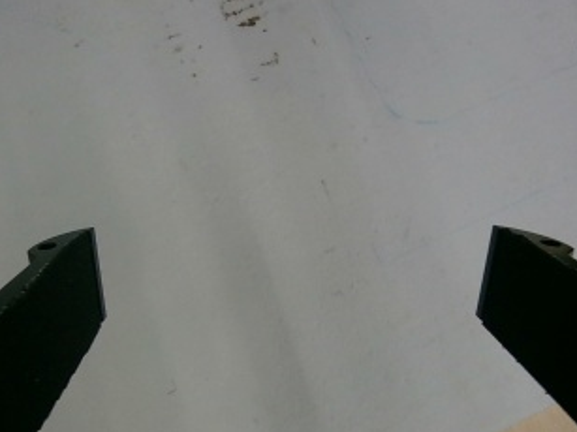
The estimated depth of the spot at (538, 183) from the camera is 11.6 inches.
In this image, the depth of the spot at (211, 216) is roughly 10.2 inches.
The image puts the spot at (14, 273) at a depth of 9.2 inches.
The estimated distance from the spot at (14, 273) to the spot at (414, 350) is 9.9 inches.
The range from the camera to the spot at (226, 355) is 9.6 inches.
Looking through the camera, the spot at (414, 350) is about 10.3 inches away.
